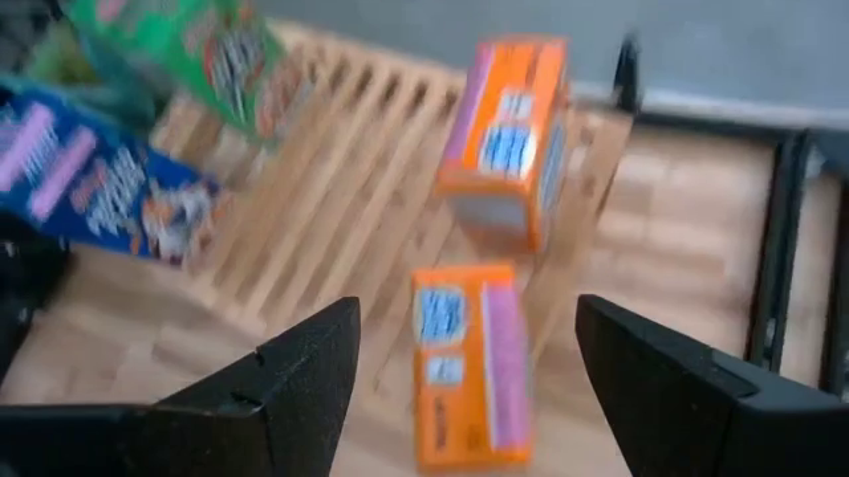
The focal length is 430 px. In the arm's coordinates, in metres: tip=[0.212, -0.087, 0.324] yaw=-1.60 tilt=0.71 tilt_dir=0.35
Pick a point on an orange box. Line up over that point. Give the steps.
Orange box: at (470, 362)
Where the gripper would land: (505, 329)
Offset right in the image: about -0.014 m
Offset up in the image: about -0.012 m
Image right, in the arm's axes = (cos(yaw), sin(yaw)) = (cos(-1.60), sin(-1.60)) = (-0.029, -1.000)
Image up, in the arm's axes = (-sin(yaw), cos(yaw)) = (1.000, -0.029)
Move = offset right * image right + offset up * image up = -0.014 * (-0.029, -1.000) + (-0.012) * (1.000, -0.029) = (-0.012, 0.014) m
Target = tip + move = (0.212, -0.087) + (-0.012, 0.014) = (0.200, -0.073) m
Length of the move = sqrt((-0.012)^2 + 0.014^2) = 0.018 m
Lined up to begin with (within 0.02 m)? 0.018 < 0.02, so yes
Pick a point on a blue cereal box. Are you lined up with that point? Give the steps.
Blue cereal box: at (98, 190)
Where the gripper would land: (505, 329)
Offset right in the image: about -0.244 m
Offset up in the image: about 0.087 m
Image right, in the arm's axes = (cos(yaw), sin(yaw)) = (cos(-1.60), sin(-1.60)) = (-0.029, -1.000)
Image up, in the arm's axes = (-sin(yaw), cos(yaw)) = (1.000, -0.029)
Move = offset right * image right + offset up * image up = -0.244 * (-0.029, -1.000) + 0.087 * (1.000, -0.029) = (0.094, 0.241) m
Target = tip + move = (0.212, -0.087) + (0.094, 0.241) = (0.306, 0.154) m
Length of the move = sqrt(0.094^2 + 0.241^2) = 0.259 m
Lined up (within 0.02 m)? 0.259 >= 0.02, so no
